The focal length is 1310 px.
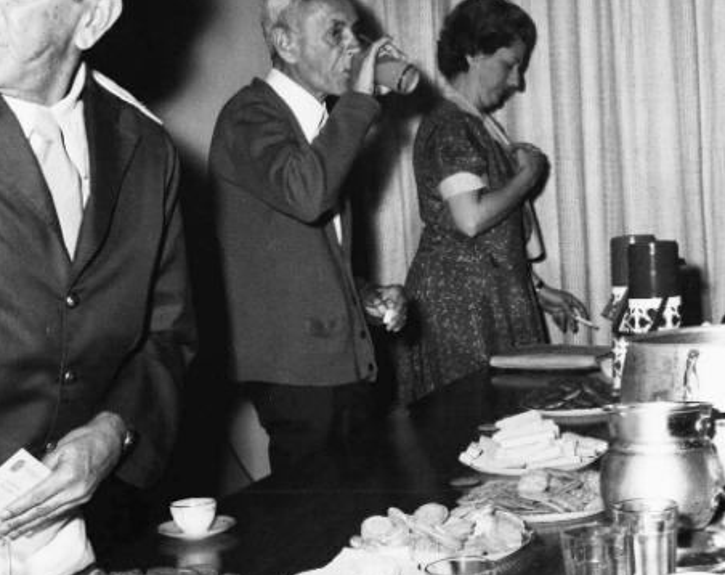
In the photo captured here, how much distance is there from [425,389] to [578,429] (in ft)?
5.11

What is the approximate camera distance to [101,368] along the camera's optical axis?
212 cm

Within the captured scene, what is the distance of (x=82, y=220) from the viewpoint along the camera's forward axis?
2.09m

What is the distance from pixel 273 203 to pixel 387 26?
96.1 inches

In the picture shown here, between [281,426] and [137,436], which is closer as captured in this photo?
[137,436]

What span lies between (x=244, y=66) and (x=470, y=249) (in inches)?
56.0

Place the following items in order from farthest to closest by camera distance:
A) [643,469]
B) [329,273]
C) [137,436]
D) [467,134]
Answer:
[467,134] > [329,273] > [137,436] > [643,469]

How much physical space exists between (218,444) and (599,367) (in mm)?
1762

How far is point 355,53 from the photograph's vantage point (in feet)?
11.4

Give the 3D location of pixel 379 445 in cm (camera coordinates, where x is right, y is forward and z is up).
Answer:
(4, 276, -34)

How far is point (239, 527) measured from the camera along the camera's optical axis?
211 centimetres

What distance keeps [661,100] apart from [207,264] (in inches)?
86.1

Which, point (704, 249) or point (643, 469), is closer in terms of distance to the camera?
point (643, 469)

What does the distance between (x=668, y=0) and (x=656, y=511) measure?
393 centimetres

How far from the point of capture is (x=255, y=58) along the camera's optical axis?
17.1 ft

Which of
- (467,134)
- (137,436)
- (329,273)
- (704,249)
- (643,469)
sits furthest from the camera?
(704,249)

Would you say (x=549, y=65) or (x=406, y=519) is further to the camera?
(x=549, y=65)

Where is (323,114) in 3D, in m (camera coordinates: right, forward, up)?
(-0.11, 3.52, 0.46)

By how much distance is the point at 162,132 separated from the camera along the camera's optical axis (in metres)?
2.32

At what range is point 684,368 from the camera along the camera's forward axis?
6.39 ft

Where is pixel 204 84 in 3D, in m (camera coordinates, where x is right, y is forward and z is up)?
(-0.58, 4.79, 0.74)

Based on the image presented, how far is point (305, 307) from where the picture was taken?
3440 millimetres

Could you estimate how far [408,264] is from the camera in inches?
227
